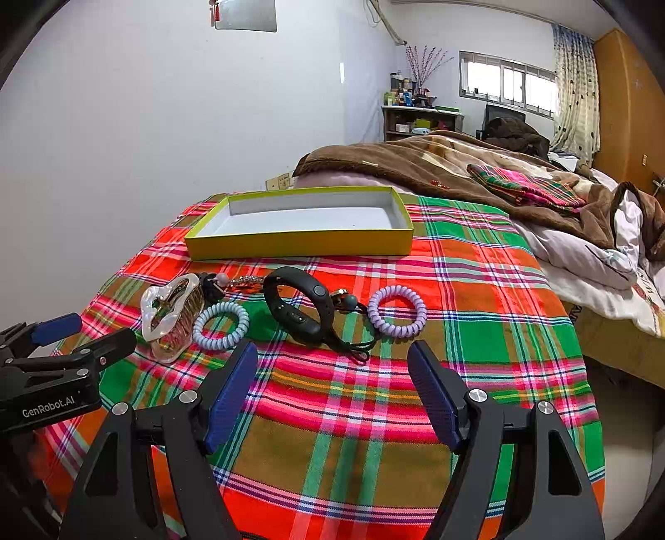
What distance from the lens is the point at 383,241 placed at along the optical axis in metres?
0.273

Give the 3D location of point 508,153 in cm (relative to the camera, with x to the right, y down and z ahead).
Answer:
(117.2, -82.5, 122.1)

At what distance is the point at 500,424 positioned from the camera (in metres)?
0.054

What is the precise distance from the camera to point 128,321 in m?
0.221

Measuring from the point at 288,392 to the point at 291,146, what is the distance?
1456 millimetres

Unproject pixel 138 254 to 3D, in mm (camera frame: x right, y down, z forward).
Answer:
(-308, -40, 325)

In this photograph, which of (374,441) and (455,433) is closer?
(455,433)

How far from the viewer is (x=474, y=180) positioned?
2.110ft

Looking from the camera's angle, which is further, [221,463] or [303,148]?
[303,148]

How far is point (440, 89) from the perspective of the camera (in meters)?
1.876

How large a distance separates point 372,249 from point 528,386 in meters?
0.211

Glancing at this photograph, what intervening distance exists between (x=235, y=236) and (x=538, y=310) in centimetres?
34.3

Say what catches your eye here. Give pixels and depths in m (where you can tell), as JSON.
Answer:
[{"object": "black wristband", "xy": [299, 305], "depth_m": 0.228}, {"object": "empty yellow box", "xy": [299, 244], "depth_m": 0.285}, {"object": "purple coil hair tie", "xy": [397, 312]}, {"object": "blue coil hair tie", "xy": [222, 320]}, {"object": "brown blanket", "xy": [416, 162], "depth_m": 0.667}]

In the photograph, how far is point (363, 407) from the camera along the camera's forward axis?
5.91 inches

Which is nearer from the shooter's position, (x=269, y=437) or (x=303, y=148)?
(x=269, y=437)

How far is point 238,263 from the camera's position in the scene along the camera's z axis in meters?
0.292

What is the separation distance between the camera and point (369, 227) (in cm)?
33.8

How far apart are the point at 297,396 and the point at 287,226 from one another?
25.4cm
